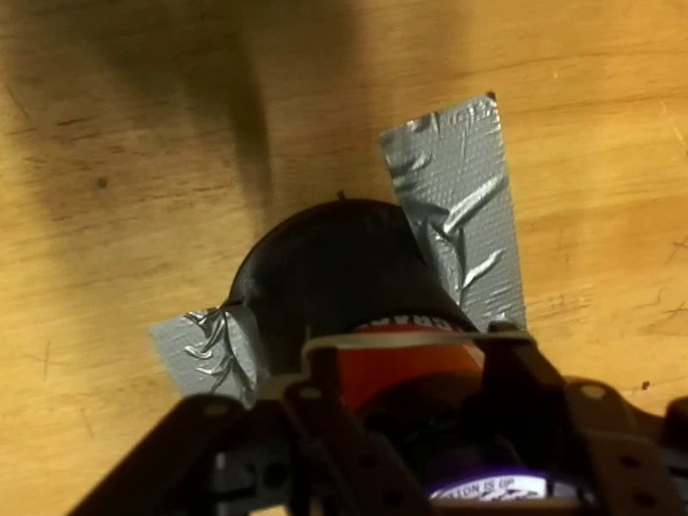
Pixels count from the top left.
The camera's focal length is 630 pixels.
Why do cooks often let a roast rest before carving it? Resting helps the meat hold on to more of its juices when it is cut.
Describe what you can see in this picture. A dark, rounded object is on a light wooden surface, with two strips of silver tape beside it. Black gripper parts reach in from the bottom of the picture, with something orange-red and a label with a purple edge visible between them. A soft shadow falls across the wood at the upper left.
Give me the depth of the point at <632, 314>. I'd say 326 millimetres.
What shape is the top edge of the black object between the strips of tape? It is curved, like a rounded arch.
Distance of the point at <196, 212> from the lens? 244 millimetres.
If I'm looking through this camera, how far away is the point at <339, 271>? Roughly 231 millimetres.
